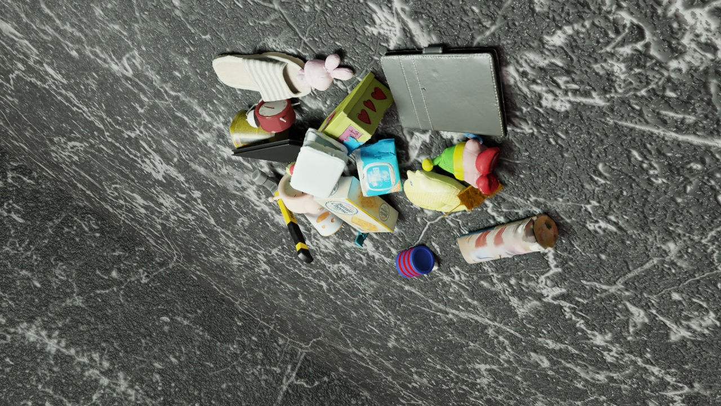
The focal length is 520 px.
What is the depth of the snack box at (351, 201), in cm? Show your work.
Endpoints: (337, 186), (393, 231)
Real size: about 17.4 cm
Apparent size = sqrt((393 - 337)^2 + (231 - 186)^2) = 72 px
Depth = focal length * real size / apparent size = 520 * 17.4 / 72 = 125.7 cm
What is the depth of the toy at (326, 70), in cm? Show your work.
Endpoints: (299, 77), (340, 58)
Real size: about 8.8 cm
Apparent size = sqrt((340 - 299)^2 + (77 - 58)^2) = 45 px
Depth = focal length * real size / apparent size = 520 * 8.8 / 45 = 101.7 cm
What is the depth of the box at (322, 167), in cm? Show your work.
Endpoints: (330, 137), (308, 193)
Real size: about 12.4 cm
Apparent size = sqrt((330 - 308)^2 + (193 - 137)^2) = 60 px
Depth = focal length * real size / apparent size = 520 * 12.4 / 60 = 107.5 cm
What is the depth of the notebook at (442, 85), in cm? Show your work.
Endpoints: (390, 90), (501, 90)
Real size: about 19.3 cm
Apparent size = 501 - 390 = 111 px
Depth = focal length * real size / apparent size = 520 * 19.3 / 111 = 90.4 cm
